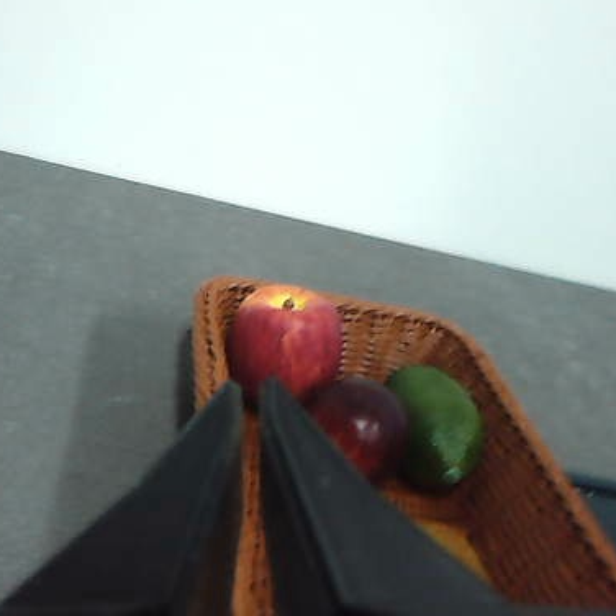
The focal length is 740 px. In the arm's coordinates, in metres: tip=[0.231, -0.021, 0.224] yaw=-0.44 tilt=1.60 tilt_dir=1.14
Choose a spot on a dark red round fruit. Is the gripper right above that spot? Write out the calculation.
Dark red round fruit: at (357, 423)
Spot straight below the gripper: below the image
Error right in the image ≈ 0.088 m
Error up in the image ≈ 0.221 m
Image right, in the arm's axes = (cos(yaw), sin(yaw)) = (cos(-0.44), sin(-0.44)) = (0.905, -0.426)
Image up, in the arm's axes = (-sin(yaw), cos(yaw)) = (0.426, 0.905)
Move = error right · image right + error up · image up = 0.088 · (0.905, -0.426) + 0.221 · (0.426, 0.905) = (0.174, 0.163) m
New position = tip + move = (0.231, -0.021) + (0.174, 0.163) = (0.405, 0.142) m
Length of the move = √(0.174² + 0.163²) = 0.238 m
Lined up (within 0.02 m)? 0.238 ≥ 0.02, so no
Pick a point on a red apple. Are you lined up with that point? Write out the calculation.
Red apple: at (285, 338)
Spot straight below the gripper: below the image
Error right in the image ≈ 0.050 m
Error up in the image ≈ 0.277 m
Image right, in the arm's axes = (cos(yaw), sin(yaw)) = (cos(-0.44), sin(-0.44)) = (0.905, -0.426)
Image up, in the arm's axes = (-sin(yaw), cos(yaw)) = (0.426, 0.905)
Move = error right · image right + error up · image up = 0.050 · (0.905, -0.426) + 0.277 · (0.426, 0.905) = (0.163, 0.229) m
New position = tip + move = (0.231, -0.021) + (0.163, 0.229) = (0.394, 0.208) m
Length of the move = √(0.163² + 0.229²) = 0.281 m
Lined up (within 0.02 m)? 0.281 ≥ 0.02, so no
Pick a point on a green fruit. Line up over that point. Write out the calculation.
Green fruit: at (436, 423)
Spot straight below the gripper: below the image
Error right in the image ≈ 0.140 m
Error up in the image ≈ 0.249 m
Image right, in the arm's axes = (cos(yaw), sin(yaw)) = (cos(-0.44), sin(-0.44)) = (0.905, -0.426)
Image up, in the arm's axes = (-sin(yaw), cos(yaw)) = (0.426, 0.905)
Move = error right · image right + error up · image up = 0.140 · (0.905, -0.426) + 0.249 · (0.426, 0.905) = (0.233, 0.166) m
New position = tip + move = (0.231, -0.021) + (0.233, 0.166) = (0.464, 0.145) m
Length of the move = √(0.233² + 0.166²) = 0.286 m
Lined up before moving (within 0.02 m)? 0.286 ≥ 0.02, so no
